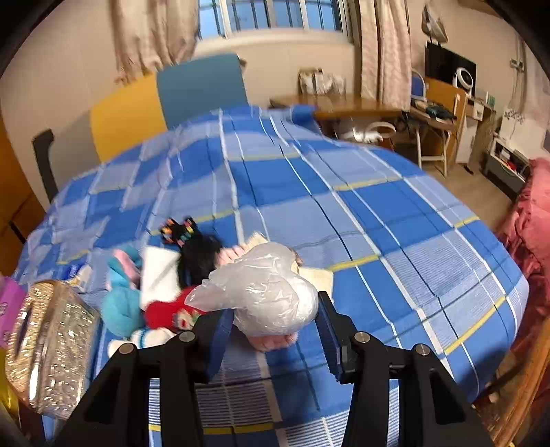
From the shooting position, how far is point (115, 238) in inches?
13.70

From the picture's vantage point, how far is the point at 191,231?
0.283 meters

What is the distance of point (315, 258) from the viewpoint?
263 mm

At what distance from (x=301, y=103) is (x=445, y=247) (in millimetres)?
881

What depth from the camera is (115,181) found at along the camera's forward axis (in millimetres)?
547

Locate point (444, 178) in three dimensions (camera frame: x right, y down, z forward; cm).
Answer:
(138.8, -50.7, 124.3)

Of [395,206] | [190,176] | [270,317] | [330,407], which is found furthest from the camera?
[190,176]

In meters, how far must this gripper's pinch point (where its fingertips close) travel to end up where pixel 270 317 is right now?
0.032

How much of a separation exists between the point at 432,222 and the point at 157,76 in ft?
3.596

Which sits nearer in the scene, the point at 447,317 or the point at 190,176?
the point at 447,317

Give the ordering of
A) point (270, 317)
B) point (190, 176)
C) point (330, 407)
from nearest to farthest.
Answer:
1. point (270, 317)
2. point (330, 407)
3. point (190, 176)

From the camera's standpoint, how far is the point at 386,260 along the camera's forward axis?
0.245m

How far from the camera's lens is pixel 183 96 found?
0.695m

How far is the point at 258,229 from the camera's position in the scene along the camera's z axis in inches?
12.24

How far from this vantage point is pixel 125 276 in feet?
0.673

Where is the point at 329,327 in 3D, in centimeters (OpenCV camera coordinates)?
(2.5, 3.8, 8.6)

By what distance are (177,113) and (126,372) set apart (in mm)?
969

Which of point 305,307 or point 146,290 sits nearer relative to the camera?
point 305,307

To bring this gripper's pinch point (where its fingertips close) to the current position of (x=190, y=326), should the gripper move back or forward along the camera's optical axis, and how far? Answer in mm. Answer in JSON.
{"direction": "forward", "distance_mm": 48}

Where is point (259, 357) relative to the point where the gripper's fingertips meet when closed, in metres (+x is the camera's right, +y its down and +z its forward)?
(-0.015, 0.076, 0.052)

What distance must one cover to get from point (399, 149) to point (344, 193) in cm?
158.5

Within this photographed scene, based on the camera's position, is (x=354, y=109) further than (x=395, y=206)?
Yes

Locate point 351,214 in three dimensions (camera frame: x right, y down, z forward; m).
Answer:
(0.121, -0.041, 0.312)

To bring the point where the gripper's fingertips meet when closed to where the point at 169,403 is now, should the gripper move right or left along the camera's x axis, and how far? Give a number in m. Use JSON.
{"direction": "left", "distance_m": 0.031}

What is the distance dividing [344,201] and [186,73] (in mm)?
890

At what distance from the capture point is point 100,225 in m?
0.390

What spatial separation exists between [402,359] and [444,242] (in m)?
0.285
